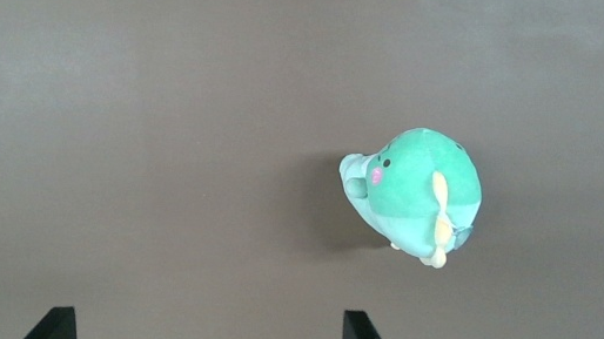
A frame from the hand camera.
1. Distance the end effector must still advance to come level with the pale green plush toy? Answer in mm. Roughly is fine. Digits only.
244
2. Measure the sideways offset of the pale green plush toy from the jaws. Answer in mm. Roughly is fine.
right 169
